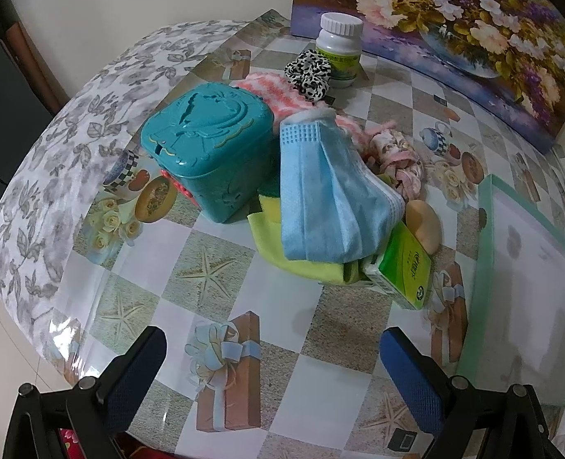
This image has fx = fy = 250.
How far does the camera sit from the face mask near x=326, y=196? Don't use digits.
One hundred thirty-two millimetres.
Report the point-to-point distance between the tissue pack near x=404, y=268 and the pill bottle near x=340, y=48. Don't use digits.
Two hundred fifty-nine millimetres.
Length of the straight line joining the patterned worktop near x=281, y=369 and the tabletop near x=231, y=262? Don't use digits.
Ninety-four millimetres.
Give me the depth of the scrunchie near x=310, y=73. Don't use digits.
Two hundred fifty-three millimetres.
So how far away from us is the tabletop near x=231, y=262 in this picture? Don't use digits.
Two hundred two millimetres.
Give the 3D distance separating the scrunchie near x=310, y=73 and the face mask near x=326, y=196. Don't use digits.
Two hundred six millimetres.
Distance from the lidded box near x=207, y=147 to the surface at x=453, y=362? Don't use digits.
Two hundred sixty-one millimetres.
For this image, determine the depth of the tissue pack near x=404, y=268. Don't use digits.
One hundred fifty-nine millimetres.
